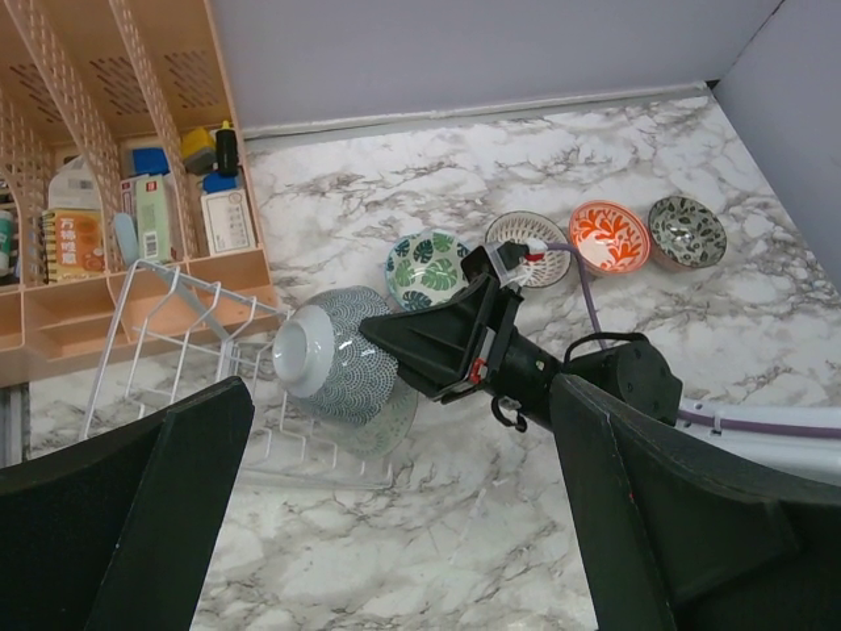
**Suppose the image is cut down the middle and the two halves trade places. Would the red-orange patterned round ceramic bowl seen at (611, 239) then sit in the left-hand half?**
Yes

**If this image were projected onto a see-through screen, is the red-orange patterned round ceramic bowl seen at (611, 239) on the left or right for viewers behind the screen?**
Left

